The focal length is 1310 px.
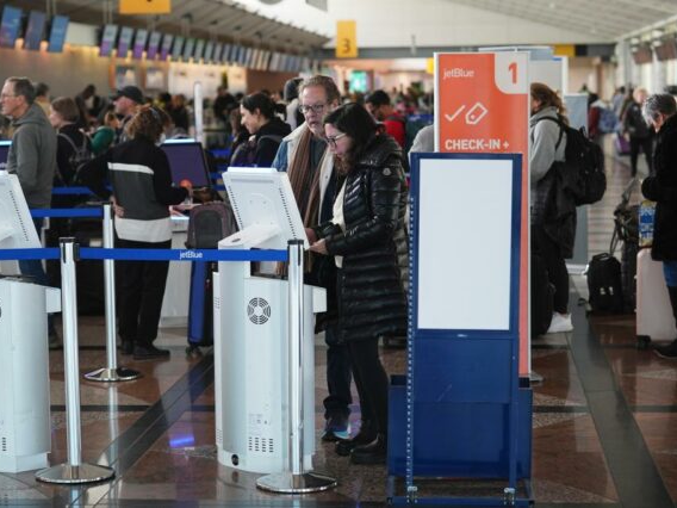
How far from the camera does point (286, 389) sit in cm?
493

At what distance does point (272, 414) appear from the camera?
4929 mm

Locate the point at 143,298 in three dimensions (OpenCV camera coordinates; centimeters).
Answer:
(-114, 26, 764)

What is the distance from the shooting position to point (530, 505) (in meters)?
4.57

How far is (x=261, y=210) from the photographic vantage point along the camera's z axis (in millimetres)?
4836

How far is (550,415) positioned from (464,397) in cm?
162

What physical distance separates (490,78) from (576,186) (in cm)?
222

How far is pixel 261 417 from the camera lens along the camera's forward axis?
4.95 m

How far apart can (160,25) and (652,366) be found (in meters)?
25.2

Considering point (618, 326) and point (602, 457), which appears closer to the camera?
point (602, 457)

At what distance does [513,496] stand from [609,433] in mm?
1319

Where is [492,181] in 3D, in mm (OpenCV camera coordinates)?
(526, -246, 4469)

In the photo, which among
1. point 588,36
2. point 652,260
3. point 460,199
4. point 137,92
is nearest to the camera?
point 460,199

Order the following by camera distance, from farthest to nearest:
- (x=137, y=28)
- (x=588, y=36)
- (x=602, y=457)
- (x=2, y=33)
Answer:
1. (x=588, y=36)
2. (x=137, y=28)
3. (x=2, y=33)
4. (x=602, y=457)

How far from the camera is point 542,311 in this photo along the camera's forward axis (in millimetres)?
8040

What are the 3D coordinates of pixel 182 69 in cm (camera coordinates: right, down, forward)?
(-383, -453, 3225)

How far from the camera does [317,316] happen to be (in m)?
5.41

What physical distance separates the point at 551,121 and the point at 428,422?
3426 mm

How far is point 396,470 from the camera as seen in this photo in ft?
15.8

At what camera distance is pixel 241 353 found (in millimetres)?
4945

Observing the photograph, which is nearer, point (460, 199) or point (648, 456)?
point (460, 199)

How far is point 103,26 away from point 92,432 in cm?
1881
